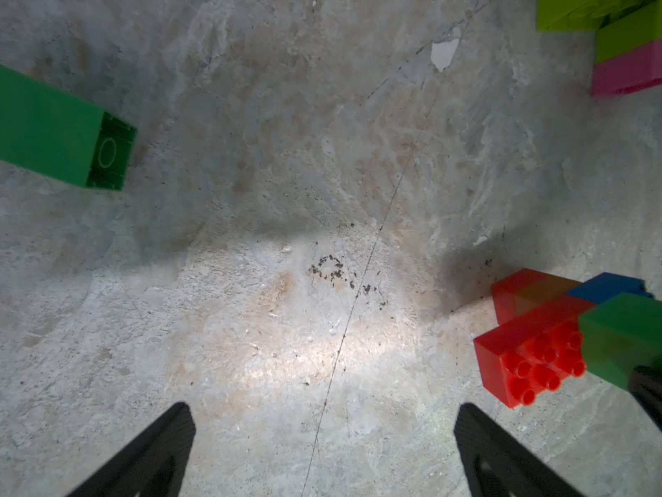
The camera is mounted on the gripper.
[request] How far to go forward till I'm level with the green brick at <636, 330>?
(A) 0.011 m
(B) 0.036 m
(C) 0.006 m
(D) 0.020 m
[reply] (B)
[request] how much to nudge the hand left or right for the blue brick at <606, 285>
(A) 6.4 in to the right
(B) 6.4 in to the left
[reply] (A)
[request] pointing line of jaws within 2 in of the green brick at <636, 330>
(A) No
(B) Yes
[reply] (A)
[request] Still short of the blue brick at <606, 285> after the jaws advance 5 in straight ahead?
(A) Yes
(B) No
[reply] (B)
